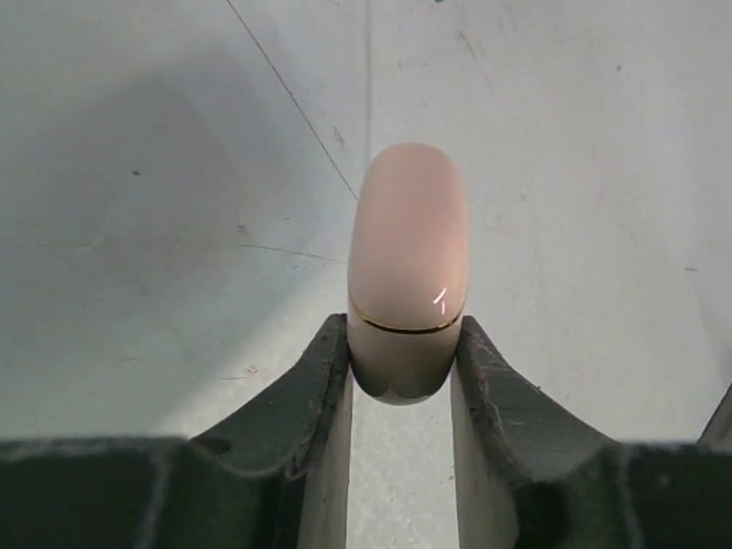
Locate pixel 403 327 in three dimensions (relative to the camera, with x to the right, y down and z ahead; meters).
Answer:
(0.007, 0.009, 0.107)

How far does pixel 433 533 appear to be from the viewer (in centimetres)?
20.6

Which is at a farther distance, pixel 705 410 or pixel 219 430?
pixel 705 410

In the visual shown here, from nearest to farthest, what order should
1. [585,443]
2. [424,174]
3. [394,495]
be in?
[585,443] < [424,174] < [394,495]

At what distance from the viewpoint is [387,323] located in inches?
4.22

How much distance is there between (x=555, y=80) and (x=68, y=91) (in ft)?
0.549

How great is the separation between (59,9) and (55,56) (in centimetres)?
1.0

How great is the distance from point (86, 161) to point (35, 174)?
0.035 feet

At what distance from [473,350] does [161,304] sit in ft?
0.255

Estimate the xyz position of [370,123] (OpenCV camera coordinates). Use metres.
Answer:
(0.002, -0.045, 0.183)

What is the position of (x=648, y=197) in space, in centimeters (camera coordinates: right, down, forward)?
(12.8, -3.5, 26.8)

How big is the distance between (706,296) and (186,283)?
265mm

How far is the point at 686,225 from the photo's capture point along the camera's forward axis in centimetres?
28.8

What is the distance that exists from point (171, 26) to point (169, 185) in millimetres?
38

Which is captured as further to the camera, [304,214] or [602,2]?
[602,2]

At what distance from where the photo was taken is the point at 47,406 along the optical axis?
0.140 metres

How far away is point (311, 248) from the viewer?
0.571 ft

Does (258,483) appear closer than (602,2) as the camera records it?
Yes

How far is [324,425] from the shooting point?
87mm

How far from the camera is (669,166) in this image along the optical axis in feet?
0.908

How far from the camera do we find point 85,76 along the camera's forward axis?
140mm

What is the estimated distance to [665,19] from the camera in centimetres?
26.8

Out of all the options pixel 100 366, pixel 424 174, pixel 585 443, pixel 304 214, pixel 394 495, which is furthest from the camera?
pixel 394 495
